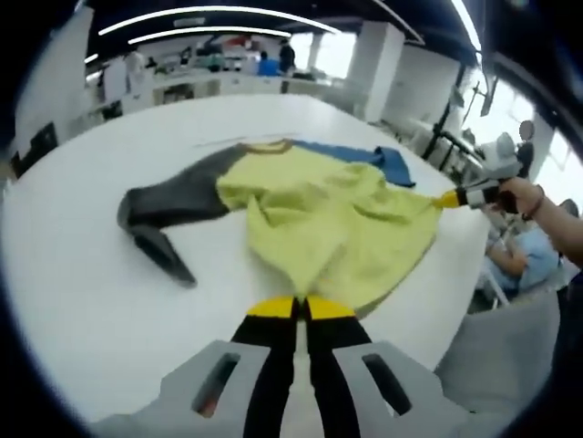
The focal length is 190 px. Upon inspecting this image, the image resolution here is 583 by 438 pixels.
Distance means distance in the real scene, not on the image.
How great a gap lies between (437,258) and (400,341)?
0.576ft

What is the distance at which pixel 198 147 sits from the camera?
0.381 meters

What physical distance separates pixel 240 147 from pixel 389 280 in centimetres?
37.3

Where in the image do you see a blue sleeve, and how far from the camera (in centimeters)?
(364,157), 47.6 centimeters

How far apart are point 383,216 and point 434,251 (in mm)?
124

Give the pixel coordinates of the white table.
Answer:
[73, 275]

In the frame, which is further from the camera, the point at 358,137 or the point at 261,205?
the point at 358,137

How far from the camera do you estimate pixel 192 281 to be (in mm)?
176

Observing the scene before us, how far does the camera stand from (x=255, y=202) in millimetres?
255

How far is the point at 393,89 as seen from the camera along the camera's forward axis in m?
3.551

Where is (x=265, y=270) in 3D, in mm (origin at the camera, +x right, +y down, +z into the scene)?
(-37, 59, 209)

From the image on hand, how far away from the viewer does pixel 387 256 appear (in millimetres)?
235

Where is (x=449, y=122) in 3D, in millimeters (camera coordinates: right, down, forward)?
(786, -491, 696)

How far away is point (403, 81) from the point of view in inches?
128.87

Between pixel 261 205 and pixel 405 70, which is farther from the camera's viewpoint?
pixel 405 70

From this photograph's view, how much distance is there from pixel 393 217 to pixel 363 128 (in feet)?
1.940

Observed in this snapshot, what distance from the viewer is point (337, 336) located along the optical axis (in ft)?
0.246

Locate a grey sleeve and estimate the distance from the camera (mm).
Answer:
(168, 205), 221 mm

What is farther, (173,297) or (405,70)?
(405,70)

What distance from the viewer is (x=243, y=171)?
13.09 inches
